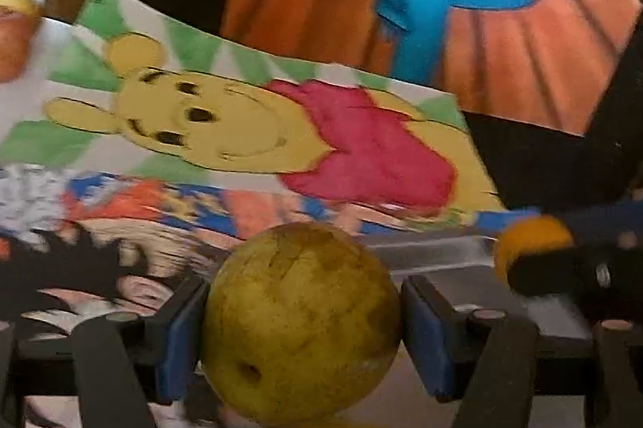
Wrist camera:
Can you see the cartoon drawings? -> yes
Teleop here, how wide is the yellow-green pear so I can set the jaws? (Use 'skip' if it's out of view.) -> 1.8 inches
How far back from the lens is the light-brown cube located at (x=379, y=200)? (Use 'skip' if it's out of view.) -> skip
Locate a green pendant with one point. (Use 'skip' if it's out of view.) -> skip
